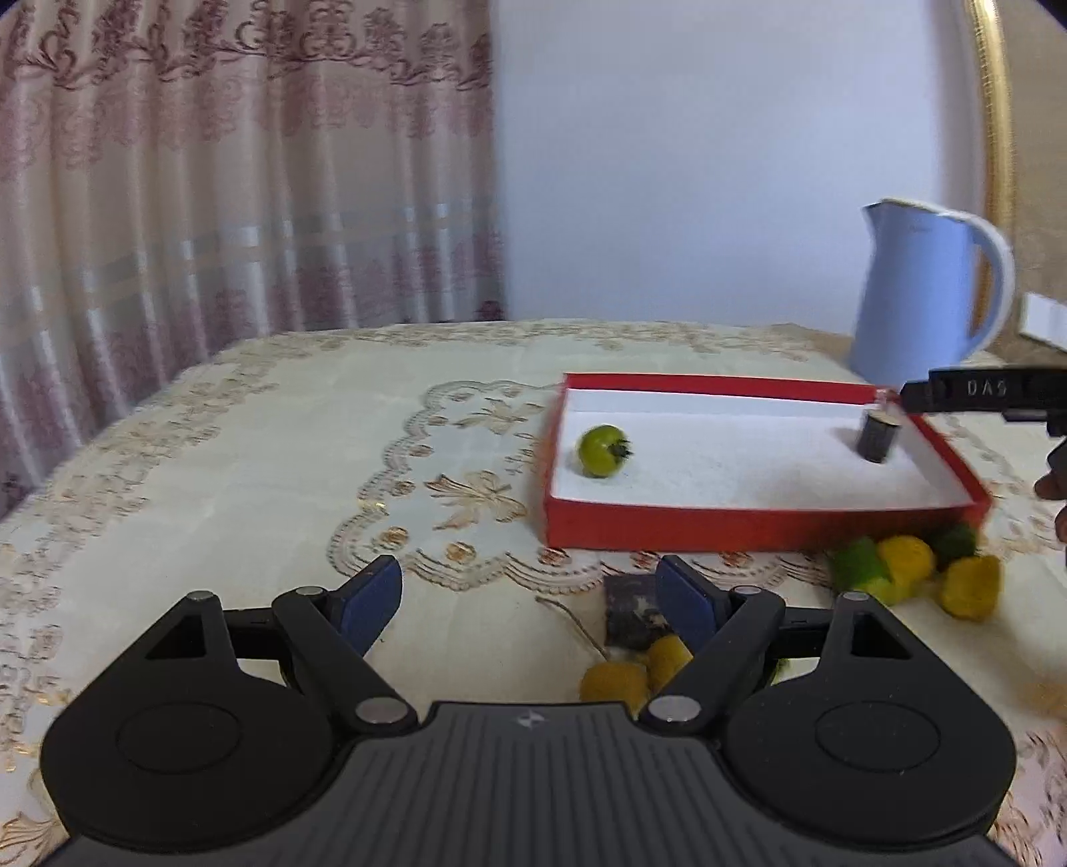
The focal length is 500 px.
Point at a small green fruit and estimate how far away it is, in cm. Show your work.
Position in the image: (604, 452)
Edges: (577, 458), (628, 444)
Size in the image = √((628 - 577)² + (458 - 444)²) = 53 px
True size ≈ 3.5 cm
Distance = focal length · true size / size in the image = 500 · 3.5 / 53 = 33.0 cm
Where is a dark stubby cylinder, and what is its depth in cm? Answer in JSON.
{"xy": [877, 437], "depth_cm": 33.0}
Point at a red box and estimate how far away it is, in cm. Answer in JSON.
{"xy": [734, 527], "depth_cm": 25.4}
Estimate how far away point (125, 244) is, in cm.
53.5
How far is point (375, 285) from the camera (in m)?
1.015
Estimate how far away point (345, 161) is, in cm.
85.7
